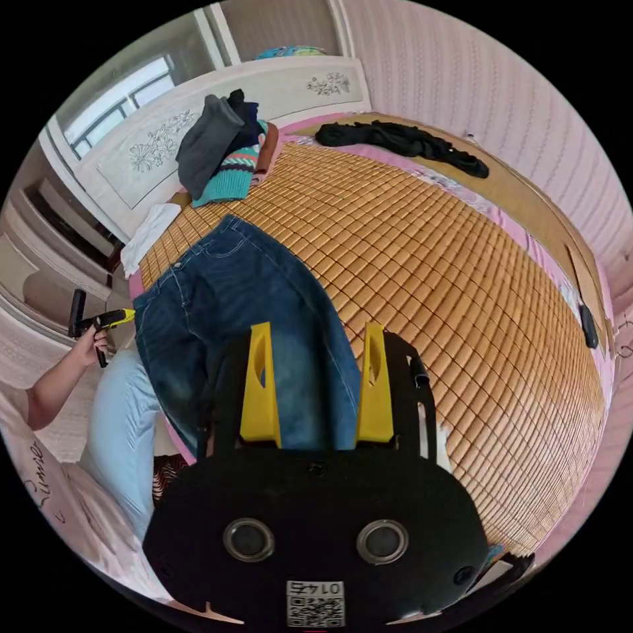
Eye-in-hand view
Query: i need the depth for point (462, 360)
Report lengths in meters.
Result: 0.238 meters
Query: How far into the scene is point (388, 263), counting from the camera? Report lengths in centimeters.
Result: 32.3 centimeters
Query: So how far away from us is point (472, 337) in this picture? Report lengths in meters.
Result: 0.248 meters
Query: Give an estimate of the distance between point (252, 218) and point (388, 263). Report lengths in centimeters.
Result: 35.0 centimeters
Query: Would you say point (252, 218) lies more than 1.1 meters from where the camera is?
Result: No
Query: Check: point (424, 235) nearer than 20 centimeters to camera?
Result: No
